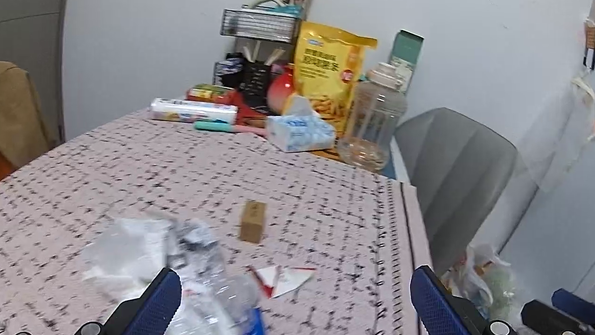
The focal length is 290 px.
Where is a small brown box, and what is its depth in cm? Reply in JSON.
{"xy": [253, 215], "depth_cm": 34.5}
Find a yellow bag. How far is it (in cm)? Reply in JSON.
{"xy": [329, 54], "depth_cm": 69.4}
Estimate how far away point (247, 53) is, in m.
0.84
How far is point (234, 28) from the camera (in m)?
0.85
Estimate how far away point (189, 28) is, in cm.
101.6
